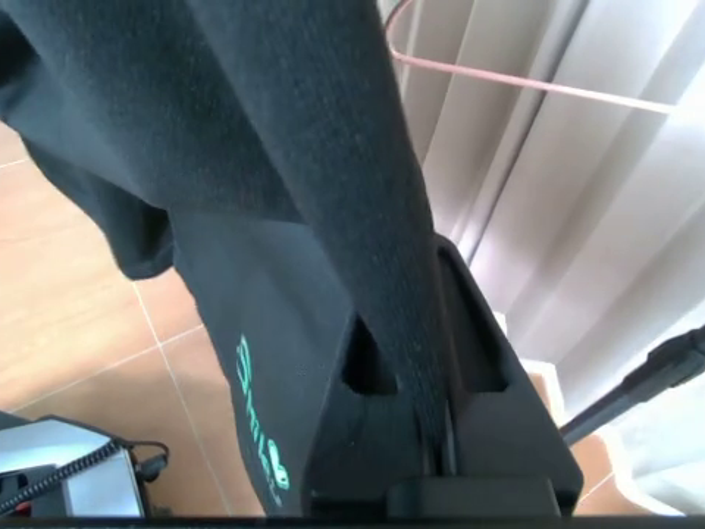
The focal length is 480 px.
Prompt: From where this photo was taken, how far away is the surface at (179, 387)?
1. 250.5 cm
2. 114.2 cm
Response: 2

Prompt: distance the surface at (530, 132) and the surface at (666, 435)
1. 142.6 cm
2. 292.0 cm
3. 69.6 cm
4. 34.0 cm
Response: 3

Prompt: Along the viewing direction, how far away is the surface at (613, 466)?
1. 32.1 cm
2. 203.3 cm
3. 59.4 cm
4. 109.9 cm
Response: 4

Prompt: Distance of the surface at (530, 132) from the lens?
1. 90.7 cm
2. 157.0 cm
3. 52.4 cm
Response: 1

